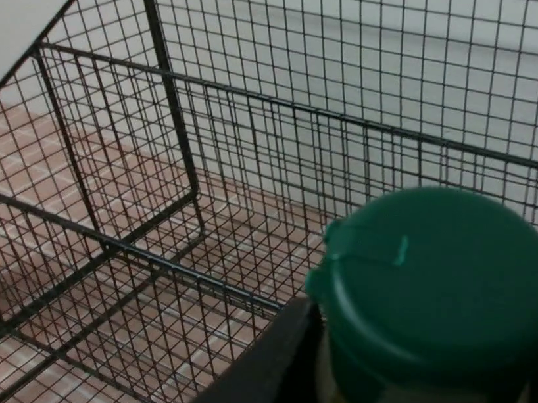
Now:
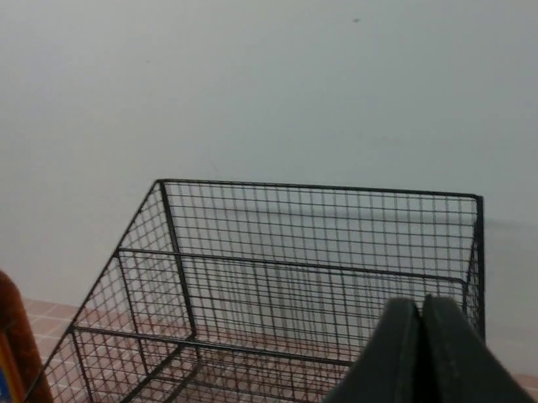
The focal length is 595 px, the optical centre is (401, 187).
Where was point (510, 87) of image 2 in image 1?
out of view
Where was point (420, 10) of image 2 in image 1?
out of view
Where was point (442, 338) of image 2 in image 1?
on the gripper
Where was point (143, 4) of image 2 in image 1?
out of view
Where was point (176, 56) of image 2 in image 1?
out of view
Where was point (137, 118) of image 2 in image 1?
out of view
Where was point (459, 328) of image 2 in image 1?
on the gripper
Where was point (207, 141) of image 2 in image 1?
out of view
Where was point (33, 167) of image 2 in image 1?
out of view
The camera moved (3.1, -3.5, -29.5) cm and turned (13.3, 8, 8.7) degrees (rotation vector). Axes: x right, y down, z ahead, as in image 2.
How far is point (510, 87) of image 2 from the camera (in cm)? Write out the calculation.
In image 1: out of view, so can't triangulate
Depth ≈ 59.3 cm
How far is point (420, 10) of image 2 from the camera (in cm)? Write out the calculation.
In image 1: out of view, so can't triangulate
Depth ≈ 59.2 cm
